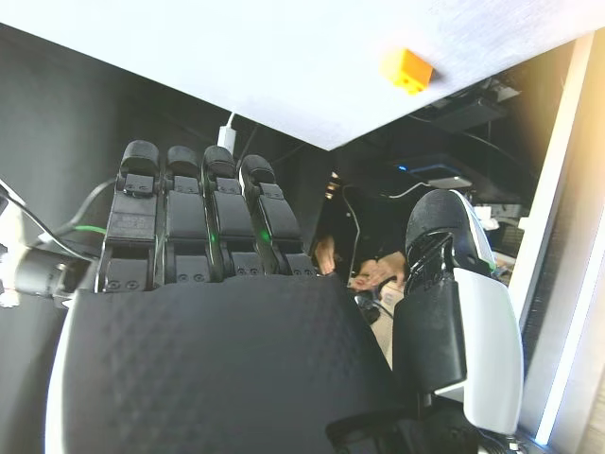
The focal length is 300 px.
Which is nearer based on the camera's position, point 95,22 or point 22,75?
point 95,22

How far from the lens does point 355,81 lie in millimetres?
299

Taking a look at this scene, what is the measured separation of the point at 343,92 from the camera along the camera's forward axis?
32.8 centimetres

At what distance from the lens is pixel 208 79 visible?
15.00 inches

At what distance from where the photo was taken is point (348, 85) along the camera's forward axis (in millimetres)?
312

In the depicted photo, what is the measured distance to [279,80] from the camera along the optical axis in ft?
1.119

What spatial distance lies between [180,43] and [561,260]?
0.513 metres

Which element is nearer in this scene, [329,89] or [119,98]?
[329,89]

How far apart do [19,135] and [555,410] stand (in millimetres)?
891

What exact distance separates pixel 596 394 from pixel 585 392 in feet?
0.035

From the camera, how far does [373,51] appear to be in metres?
0.246

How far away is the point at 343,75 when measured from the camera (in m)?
0.294

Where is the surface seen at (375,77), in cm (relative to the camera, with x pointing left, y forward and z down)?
(-6.8, 28.0, -15.8)

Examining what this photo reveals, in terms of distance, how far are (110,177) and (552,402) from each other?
0.801 metres

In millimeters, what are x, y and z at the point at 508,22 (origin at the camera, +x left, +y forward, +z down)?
(-126, 175, -137)

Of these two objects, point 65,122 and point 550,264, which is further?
point 65,122

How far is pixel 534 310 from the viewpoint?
0.364m

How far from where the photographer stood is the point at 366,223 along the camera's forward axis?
1.237 meters

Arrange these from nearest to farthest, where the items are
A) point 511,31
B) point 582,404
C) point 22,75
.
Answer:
point 511,31 → point 582,404 → point 22,75

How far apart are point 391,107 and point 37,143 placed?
0.613 m

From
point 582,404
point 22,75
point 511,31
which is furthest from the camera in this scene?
point 22,75

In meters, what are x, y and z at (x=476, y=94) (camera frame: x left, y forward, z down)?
(-0.338, 0.569, -0.293)

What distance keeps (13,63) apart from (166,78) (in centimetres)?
33.5
